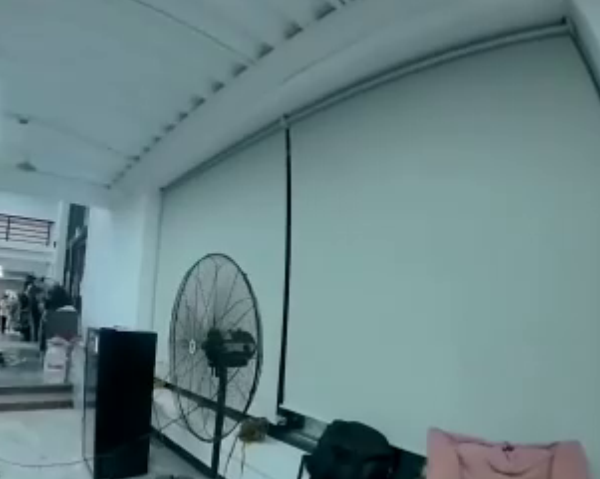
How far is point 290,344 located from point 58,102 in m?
2.763

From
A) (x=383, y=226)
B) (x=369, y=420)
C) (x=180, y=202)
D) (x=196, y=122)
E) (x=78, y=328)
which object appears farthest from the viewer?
(x=78, y=328)

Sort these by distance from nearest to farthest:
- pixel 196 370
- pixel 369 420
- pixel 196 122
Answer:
pixel 196 370, pixel 369 420, pixel 196 122

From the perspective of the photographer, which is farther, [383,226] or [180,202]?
[180,202]

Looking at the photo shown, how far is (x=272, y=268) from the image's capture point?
2.130 meters

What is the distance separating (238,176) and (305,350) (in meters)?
1.505

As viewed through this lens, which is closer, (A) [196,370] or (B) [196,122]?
(A) [196,370]

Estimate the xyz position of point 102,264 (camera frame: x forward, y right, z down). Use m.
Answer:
(3.779, -2.807, 0.232)

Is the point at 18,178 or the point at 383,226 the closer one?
the point at 383,226

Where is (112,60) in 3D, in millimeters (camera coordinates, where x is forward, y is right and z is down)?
(1891, -1200, -1403)

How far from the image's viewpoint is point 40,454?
51.35 inches

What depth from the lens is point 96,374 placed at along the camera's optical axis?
4.657ft

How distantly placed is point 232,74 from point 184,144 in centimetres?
78.6

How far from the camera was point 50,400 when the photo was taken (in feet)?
7.430

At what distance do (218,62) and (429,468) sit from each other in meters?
2.596

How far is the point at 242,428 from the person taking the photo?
5.658 feet

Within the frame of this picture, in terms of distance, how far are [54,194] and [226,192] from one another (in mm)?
2646

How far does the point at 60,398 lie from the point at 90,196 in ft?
9.343

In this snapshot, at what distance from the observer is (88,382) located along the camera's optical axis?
1554 mm

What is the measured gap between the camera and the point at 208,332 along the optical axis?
119.8 centimetres

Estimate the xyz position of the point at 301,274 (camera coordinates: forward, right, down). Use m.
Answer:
(1.969, 0.016, 0.215)

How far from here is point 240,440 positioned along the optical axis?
167.0 centimetres

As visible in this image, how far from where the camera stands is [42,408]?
2128 mm
